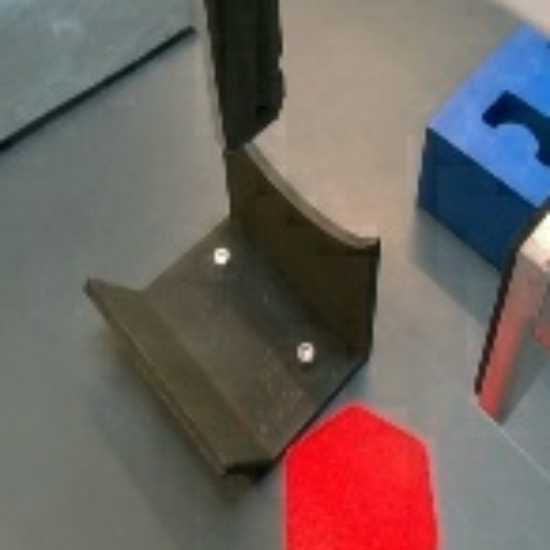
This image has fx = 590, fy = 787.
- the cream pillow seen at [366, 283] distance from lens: no cream pillow visible
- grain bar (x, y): not visible
